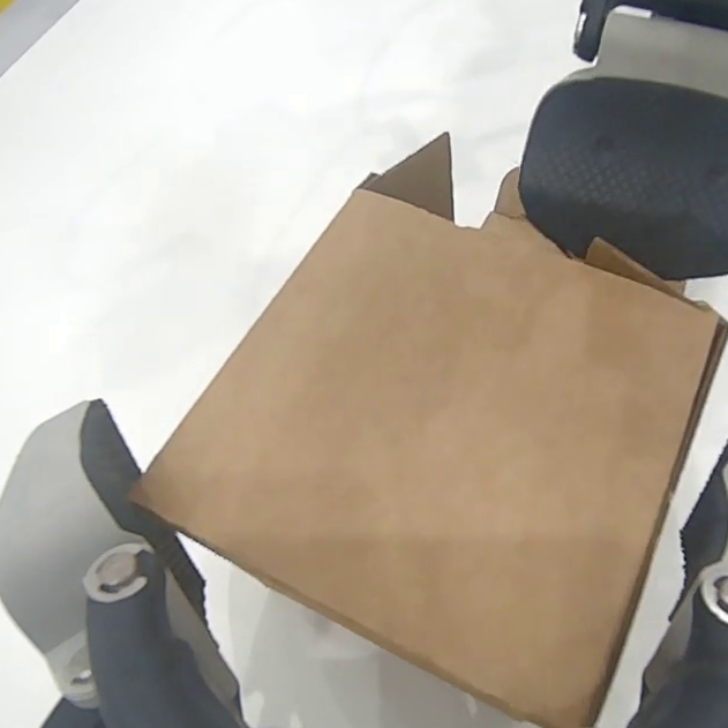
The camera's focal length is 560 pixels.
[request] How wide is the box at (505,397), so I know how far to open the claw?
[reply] Roughly 8.2 cm.
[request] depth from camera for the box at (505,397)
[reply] Looks like 10.2 cm.
